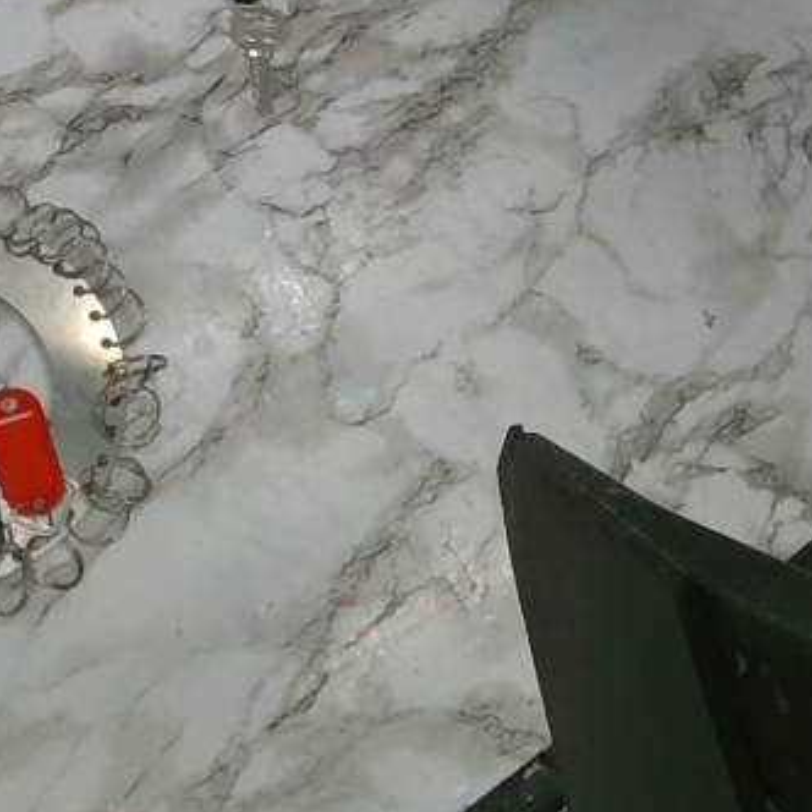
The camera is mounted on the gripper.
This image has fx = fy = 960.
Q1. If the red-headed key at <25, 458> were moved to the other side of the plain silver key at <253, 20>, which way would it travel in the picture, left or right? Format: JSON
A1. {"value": "right"}

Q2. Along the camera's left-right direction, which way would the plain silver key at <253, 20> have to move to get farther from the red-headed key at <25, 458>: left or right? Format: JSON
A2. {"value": "right"}

